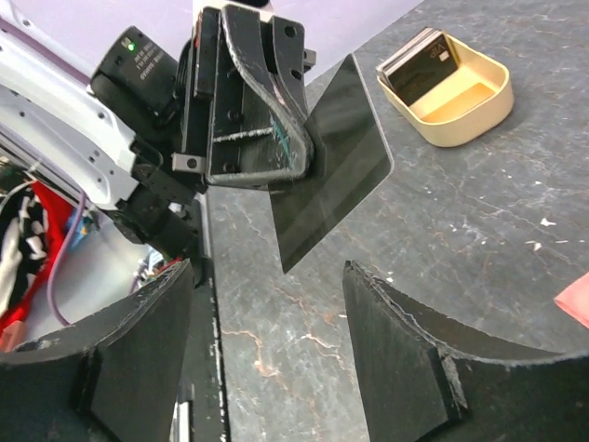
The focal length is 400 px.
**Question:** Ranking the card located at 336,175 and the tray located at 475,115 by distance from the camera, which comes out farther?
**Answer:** The tray

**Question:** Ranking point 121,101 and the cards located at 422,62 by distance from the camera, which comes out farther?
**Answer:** The cards located at 422,62

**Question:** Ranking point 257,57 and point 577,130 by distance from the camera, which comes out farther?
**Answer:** Point 577,130

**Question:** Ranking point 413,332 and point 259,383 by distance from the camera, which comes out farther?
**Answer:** Point 259,383

